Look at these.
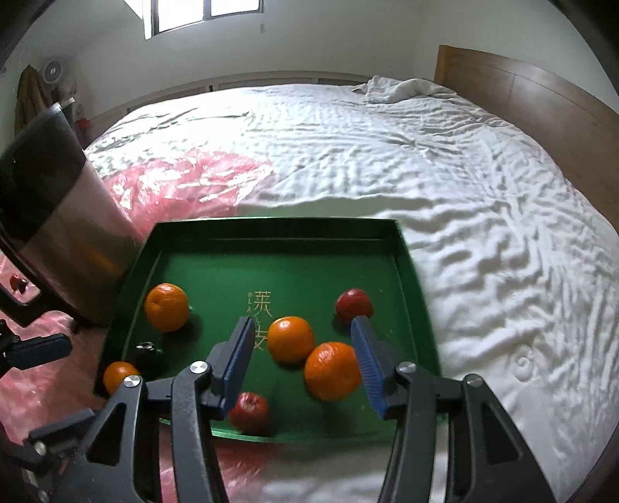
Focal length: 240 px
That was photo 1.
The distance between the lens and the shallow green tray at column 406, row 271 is 22.8 cm.
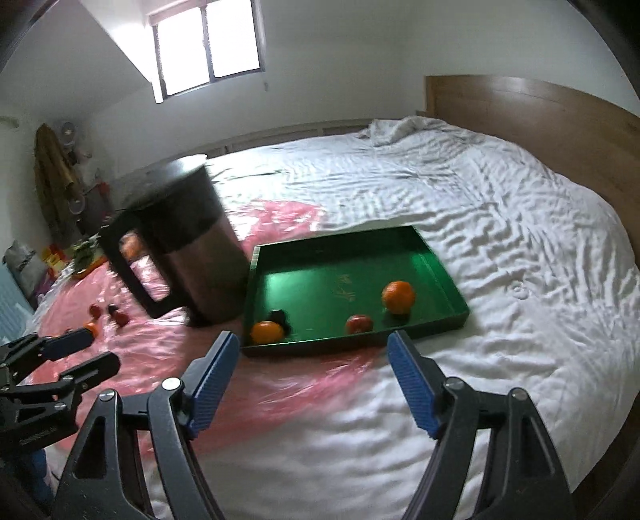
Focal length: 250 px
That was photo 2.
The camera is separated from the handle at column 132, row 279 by 23.5 cm.
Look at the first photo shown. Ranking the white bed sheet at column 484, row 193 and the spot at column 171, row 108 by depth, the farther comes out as the spot at column 171, row 108.
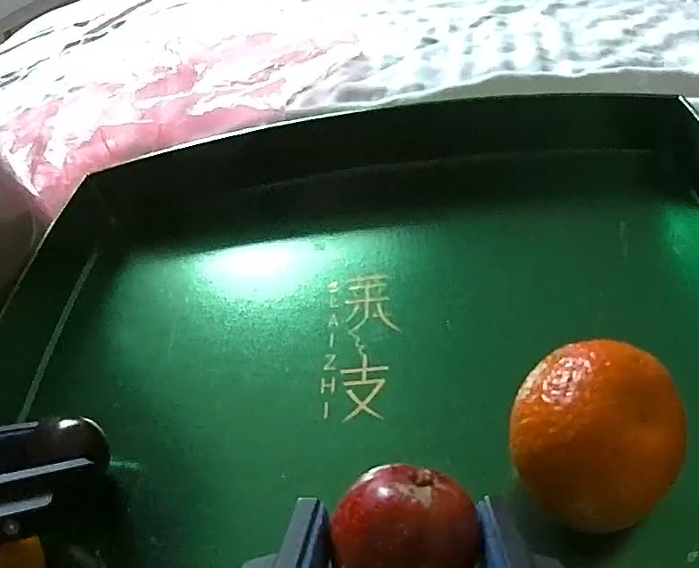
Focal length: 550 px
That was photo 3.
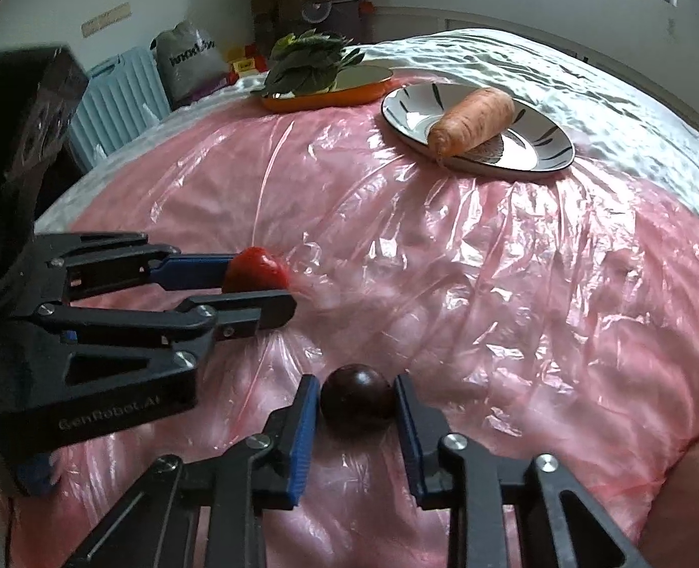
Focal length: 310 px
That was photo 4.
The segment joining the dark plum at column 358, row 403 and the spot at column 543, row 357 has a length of 8.3 cm.
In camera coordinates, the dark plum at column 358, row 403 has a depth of 10.3 cm.
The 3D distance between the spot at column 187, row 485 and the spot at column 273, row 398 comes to 6.1 cm.
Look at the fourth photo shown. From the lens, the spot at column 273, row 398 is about 12.0 cm away.
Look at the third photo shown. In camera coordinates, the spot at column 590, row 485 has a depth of 10.3 cm.
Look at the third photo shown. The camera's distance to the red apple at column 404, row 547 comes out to 9.6 cm.
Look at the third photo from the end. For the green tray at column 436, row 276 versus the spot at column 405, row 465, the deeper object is the green tray at column 436, row 276.
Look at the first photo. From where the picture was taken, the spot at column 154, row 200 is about 31.7 cm away.
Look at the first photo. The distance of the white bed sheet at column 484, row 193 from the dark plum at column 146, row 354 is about 57.9 cm.
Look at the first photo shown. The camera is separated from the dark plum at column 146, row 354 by 16.5 cm.
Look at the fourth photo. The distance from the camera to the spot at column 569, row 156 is 20.9 cm.
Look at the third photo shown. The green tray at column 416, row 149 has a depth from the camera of 24.7 cm.
